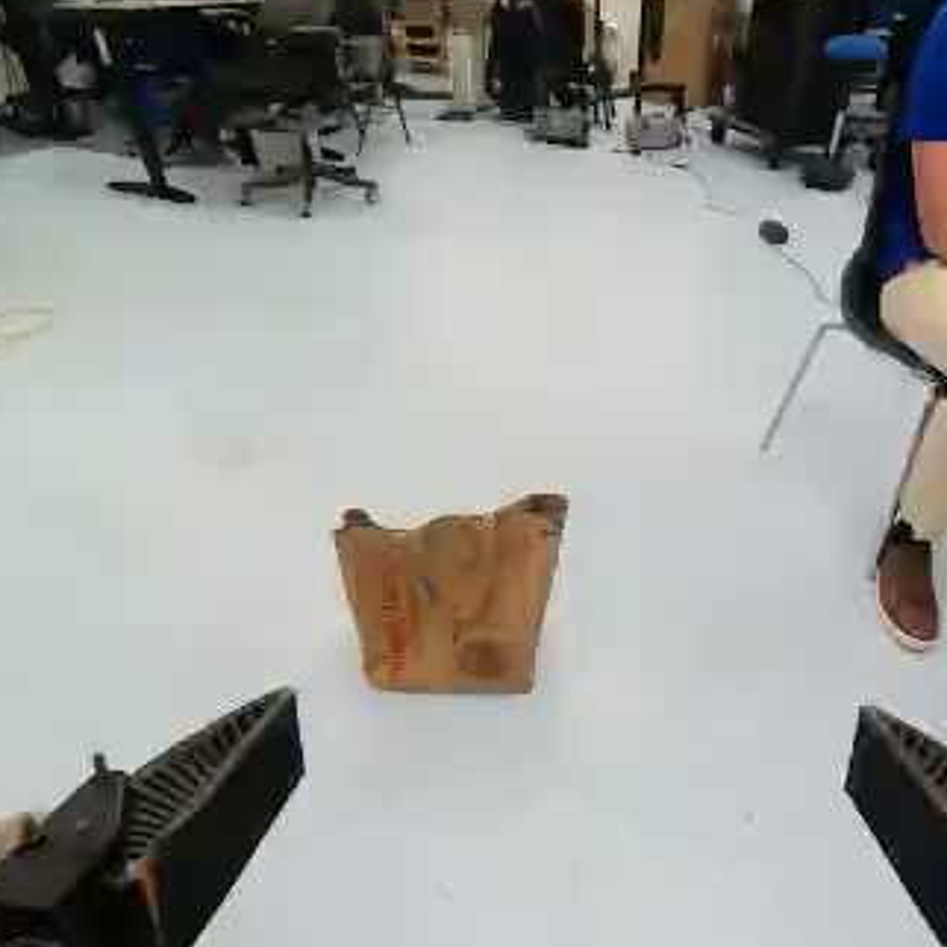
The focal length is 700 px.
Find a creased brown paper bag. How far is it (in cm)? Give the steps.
Location: (454, 607)
Endpoints: (345, 594), (548, 594)
Size in pixels = 548 - 345 = 203 px
Actual size: about 30.5 cm
Distance from the camera = focal length * actual size / size in pixels = 700 * 30.5 / 203 = 105.2 cm
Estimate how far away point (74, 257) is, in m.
2.639
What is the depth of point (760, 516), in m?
1.573
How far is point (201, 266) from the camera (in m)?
2.616
